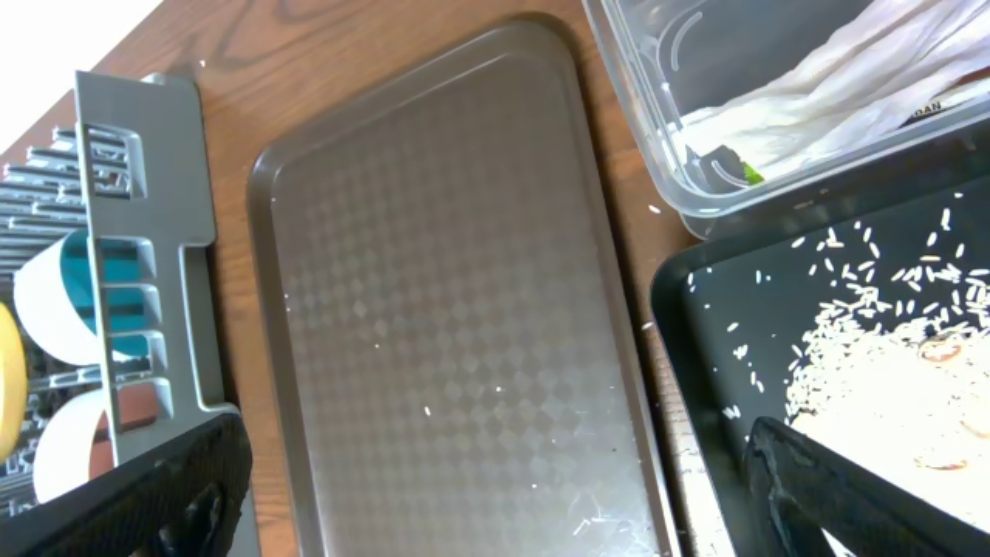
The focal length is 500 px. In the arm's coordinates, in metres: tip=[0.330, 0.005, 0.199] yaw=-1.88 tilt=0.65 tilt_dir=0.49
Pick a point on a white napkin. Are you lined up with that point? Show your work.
White napkin: at (867, 70)
Going straight down, the gripper lands at: (657, 350)
Offset right in the image ≈ 0.083 m
Offset up in the image ≈ 0.121 m
Image right, in the arm's axes = (cos(yaw), sin(yaw)) = (cos(-1.88), sin(-1.88)) = (-0.304, -0.953)
Image up, in the arm's axes = (-sin(yaw), cos(yaw)) = (0.953, -0.304)
Move = offset right × image right + offset up × image up = 0.083 × (-0.304, -0.953) + 0.121 × (0.953, -0.304) = (0.090, -0.116) m
Target = tip + move = (0.330, 0.005) + (0.090, -0.116) = (0.420, -0.111) m
Distance to move = √(0.090² + (-0.116)²) = 0.147 m
Lined up (within 0.02 m)? 0.147 ≥ 0.02, so no
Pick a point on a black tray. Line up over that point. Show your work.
Black tray: at (703, 304)
Going straight down, the gripper lands at: (657, 350)
Offset right in the image ≈ 0.017 m
Offset up in the image ≈ 0.021 m
Image right, in the arm's axes = (cos(yaw), sin(yaw)) = (cos(-1.88), sin(-1.88)) = (-0.304, -0.953)
Image up, in the arm's axes = (-sin(yaw), cos(yaw)) = (0.953, -0.304)
Move = offset right × image right + offset up × image up = 0.017 × (-0.304, -0.953) + 0.021 × (0.953, -0.304) = (0.015, -0.023) m
Target = tip + move = (0.330, 0.005) + (0.015, -0.023) = (0.345, -0.018) m
Distance to move = √(0.015² + (-0.023)²) = 0.027 m
Lined up before moving (within 0.02 m)? 0.027 ≥ 0.02, so no
